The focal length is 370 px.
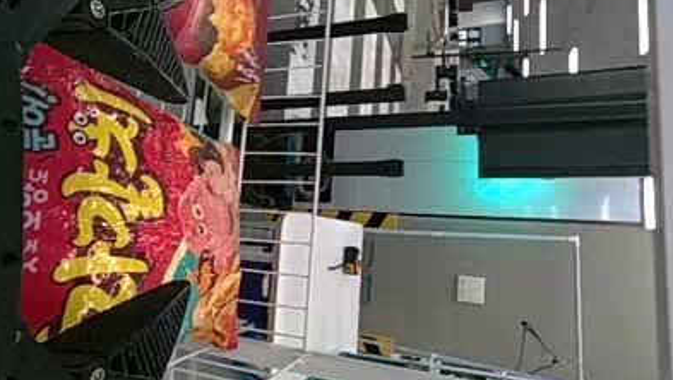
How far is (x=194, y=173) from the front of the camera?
0.792ft

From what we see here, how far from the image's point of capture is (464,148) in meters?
1.808

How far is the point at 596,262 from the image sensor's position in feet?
5.310

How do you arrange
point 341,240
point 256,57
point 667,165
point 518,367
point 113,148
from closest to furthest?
point 113,148 → point 667,165 → point 256,57 → point 341,240 → point 518,367

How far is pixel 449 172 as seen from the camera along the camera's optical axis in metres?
1.823

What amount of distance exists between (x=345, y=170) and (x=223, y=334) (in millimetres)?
1247

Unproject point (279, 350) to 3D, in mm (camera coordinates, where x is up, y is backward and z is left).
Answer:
(-134, -309, 47)

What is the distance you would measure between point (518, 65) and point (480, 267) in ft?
18.452

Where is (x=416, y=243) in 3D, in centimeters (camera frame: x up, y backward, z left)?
(-27.5, -190.2, -41.1)

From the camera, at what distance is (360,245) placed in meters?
1.176

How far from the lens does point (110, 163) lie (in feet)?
0.593

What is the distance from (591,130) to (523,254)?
0.793 metres

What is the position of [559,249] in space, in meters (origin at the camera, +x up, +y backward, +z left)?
(-0.266, -1.668, -1.002)

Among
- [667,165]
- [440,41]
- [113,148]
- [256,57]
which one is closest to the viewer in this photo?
[113,148]

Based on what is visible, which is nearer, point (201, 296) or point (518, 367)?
point (201, 296)

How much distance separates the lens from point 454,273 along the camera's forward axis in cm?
180.9

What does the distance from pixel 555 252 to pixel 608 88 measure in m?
0.828

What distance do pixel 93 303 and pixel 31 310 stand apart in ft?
0.079

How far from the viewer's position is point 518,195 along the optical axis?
1.693m

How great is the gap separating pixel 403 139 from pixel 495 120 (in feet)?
2.584

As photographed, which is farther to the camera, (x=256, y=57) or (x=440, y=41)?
(x=440, y=41)

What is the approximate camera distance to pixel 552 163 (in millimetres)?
1130

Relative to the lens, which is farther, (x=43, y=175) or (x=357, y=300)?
(x=357, y=300)
